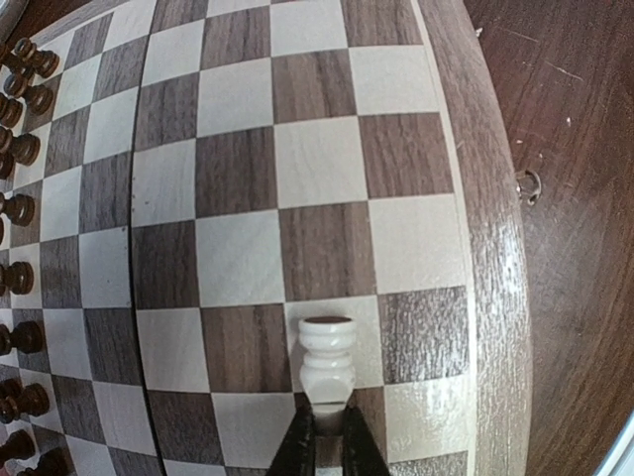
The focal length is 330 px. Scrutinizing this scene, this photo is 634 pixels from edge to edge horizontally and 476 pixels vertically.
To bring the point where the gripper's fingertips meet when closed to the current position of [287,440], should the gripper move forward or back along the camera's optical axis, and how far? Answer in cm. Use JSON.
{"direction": "back", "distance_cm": 2.1}

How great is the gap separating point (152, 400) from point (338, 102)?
0.426 feet

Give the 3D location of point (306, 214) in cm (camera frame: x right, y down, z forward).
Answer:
(-0.6, -1.1, 10.8)

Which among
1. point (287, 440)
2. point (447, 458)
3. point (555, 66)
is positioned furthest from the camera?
point (555, 66)

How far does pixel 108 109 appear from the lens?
4.61 inches

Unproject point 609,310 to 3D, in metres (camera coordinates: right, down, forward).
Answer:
(0.138, 0.031, 0.120)

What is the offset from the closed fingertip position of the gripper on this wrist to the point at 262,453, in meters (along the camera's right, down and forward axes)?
(-0.024, 0.020, 0.009)

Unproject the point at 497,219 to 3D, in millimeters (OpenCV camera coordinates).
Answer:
(59, -10, 104)

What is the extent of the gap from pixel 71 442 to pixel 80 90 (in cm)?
16.9

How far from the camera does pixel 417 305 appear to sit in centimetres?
10.4

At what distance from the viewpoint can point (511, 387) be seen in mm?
99

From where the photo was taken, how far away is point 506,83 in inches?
5.19

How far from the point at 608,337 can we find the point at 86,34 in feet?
1.030

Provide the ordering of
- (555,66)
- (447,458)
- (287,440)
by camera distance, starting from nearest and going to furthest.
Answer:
(287,440) → (447,458) → (555,66)

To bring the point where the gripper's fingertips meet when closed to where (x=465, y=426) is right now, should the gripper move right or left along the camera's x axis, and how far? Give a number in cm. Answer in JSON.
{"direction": "right", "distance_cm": 4.8}

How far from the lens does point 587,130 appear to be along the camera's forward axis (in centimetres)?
12.7

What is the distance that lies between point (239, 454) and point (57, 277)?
0.349 ft

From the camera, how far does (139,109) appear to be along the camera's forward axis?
0.379 feet

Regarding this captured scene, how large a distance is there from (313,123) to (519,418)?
0.131 m

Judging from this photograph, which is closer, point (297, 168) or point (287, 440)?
point (287, 440)

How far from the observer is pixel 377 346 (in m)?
0.103

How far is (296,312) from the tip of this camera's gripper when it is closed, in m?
0.036

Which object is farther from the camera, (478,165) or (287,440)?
(478,165)

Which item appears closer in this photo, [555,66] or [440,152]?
[440,152]

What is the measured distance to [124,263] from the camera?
11.1 centimetres

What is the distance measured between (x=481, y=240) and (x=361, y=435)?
0.072 meters

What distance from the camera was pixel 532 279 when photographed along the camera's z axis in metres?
0.124
